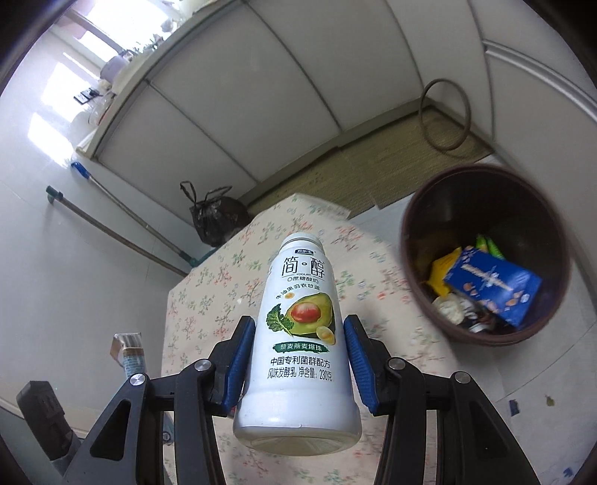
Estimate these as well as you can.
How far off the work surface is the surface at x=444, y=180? 23 millimeters
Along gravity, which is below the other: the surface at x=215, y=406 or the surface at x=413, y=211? The surface at x=413, y=211
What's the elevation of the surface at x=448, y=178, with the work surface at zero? 24 millimeters
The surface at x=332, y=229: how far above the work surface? 0 millimeters
